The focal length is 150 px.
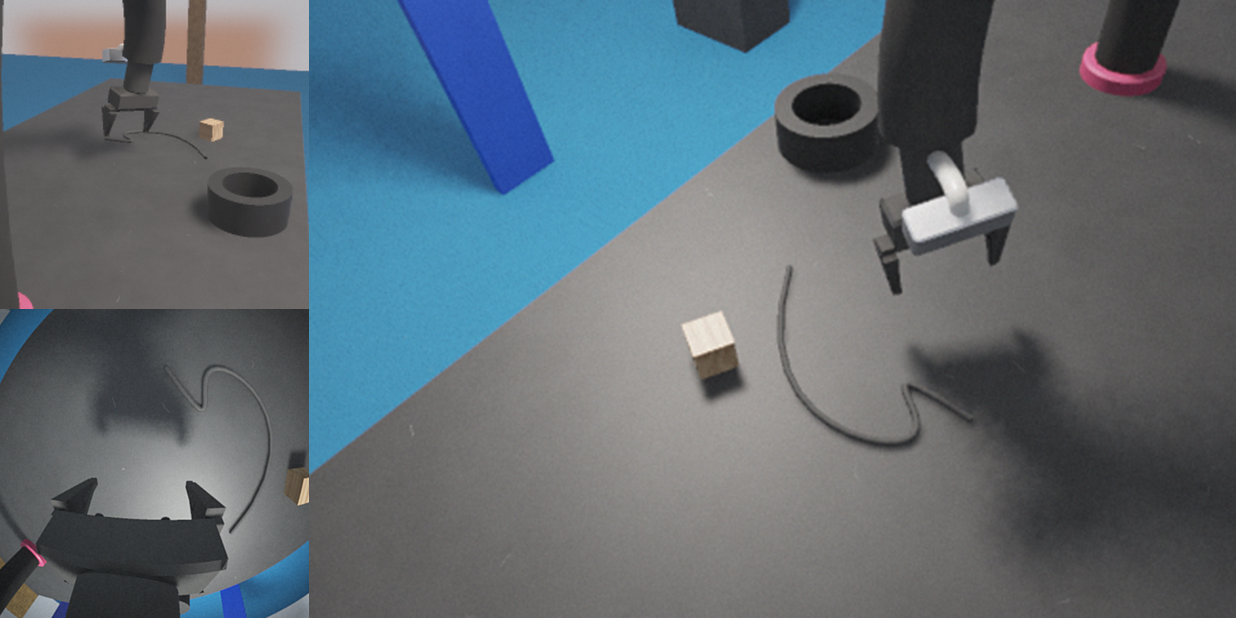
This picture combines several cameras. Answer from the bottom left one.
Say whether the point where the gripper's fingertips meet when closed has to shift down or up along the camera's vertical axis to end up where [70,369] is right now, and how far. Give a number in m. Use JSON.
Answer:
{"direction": "up", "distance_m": 0.141}

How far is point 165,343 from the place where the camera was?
0.134 m

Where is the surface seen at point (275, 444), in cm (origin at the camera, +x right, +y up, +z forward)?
(14.9, 2.3, 14.8)

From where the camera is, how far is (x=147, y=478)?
18.0 centimetres

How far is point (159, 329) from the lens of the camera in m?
0.130

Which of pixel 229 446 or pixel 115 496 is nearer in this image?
pixel 229 446

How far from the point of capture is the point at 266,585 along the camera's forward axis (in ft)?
3.531

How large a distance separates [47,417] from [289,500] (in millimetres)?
375

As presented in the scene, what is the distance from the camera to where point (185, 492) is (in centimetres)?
17.9

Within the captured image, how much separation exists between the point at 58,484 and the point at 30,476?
0.245ft

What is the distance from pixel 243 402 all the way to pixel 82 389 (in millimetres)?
190

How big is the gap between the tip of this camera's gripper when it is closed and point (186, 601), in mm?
246

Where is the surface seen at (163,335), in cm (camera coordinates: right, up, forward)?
(1.0, 14.5, 13.2)

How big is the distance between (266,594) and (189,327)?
2677mm

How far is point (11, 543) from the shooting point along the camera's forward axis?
0.328m

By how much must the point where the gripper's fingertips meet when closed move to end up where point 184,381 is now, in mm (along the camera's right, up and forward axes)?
(44, 103, 16)

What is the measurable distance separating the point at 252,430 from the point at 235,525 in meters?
0.126

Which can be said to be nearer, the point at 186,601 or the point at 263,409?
the point at 263,409

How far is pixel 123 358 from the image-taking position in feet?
0.475

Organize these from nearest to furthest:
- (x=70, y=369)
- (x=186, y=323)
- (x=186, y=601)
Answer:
(x=186, y=323)
(x=70, y=369)
(x=186, y=601)

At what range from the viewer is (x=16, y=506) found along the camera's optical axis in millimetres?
246

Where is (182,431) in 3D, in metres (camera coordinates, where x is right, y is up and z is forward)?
(0.030, 0.034, 0.160)

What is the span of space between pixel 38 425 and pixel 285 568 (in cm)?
222.5

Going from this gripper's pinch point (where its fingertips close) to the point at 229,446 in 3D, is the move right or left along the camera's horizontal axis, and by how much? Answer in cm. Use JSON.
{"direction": "right", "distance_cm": 9.6}

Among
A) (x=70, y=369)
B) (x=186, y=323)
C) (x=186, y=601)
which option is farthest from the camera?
(x=186, y=601)

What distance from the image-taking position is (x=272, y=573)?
3.313 ft

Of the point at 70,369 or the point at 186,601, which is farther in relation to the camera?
the point at 186,601
